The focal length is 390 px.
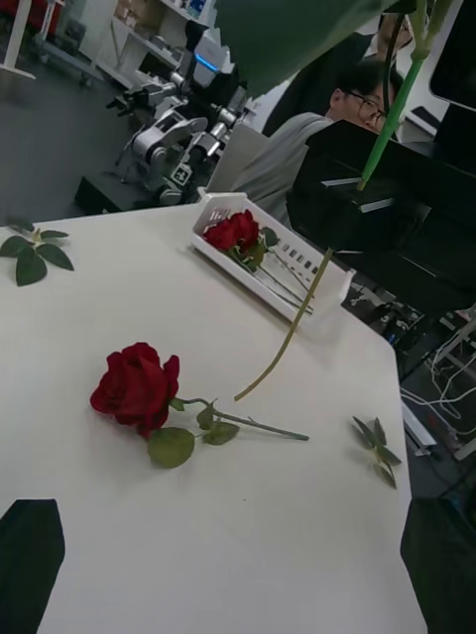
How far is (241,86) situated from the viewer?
2.116 m

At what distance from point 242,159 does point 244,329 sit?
110.9cm

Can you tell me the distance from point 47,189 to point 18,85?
2020 mm

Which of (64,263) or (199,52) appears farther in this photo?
(199,52)

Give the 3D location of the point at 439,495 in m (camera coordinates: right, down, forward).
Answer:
(1.137, 0.998, 2.148)

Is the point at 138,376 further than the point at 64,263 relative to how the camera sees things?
No

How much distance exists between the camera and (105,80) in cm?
601.7

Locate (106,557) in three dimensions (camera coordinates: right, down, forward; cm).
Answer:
(-10.1, 18.9, 30.2)

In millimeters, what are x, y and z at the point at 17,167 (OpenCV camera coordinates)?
(-1345, -924, 2374)

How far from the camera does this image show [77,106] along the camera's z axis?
4.172 meters

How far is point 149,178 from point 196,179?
33.6cm

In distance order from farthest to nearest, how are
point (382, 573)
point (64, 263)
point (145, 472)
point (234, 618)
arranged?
point (64, 263) > point (382, 573) > point (145, 472) > point (234, 618)

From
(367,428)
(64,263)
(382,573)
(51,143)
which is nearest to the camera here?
(382,573)

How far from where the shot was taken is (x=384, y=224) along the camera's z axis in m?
0.173

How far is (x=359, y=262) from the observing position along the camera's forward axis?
0.204 m

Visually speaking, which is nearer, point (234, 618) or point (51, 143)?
point (234, 618)

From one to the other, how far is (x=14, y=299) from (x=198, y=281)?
359 mm

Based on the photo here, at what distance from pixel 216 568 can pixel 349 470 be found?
0.283 metres

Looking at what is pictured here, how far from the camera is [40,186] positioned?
236.8 centimetres

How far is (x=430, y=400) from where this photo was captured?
314.6 centimetres

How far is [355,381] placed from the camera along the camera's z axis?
80.3 cm

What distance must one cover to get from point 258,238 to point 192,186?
4.590 feet

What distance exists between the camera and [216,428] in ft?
1.538
